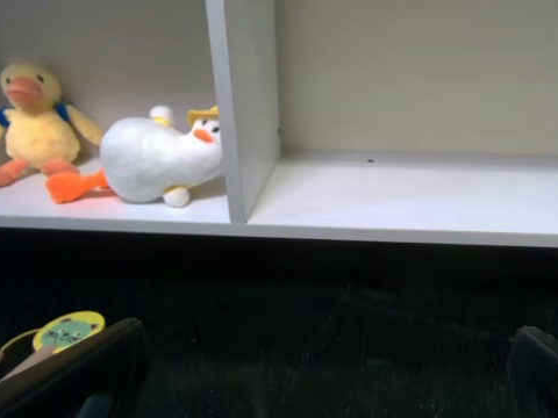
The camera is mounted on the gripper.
From the look of it, the divider at (244, 105) is 31.9 cm from the camera.
The left/right gap between the gripper fingers and the yellow duck plush at (30, 110) measures 31.4 cm left.
The lateral correction needed for the divider at (244, 105) is to the left.
The lateral shift required before the jaws line up with the white duck plush at (158, 157) is 15.8 cm left.
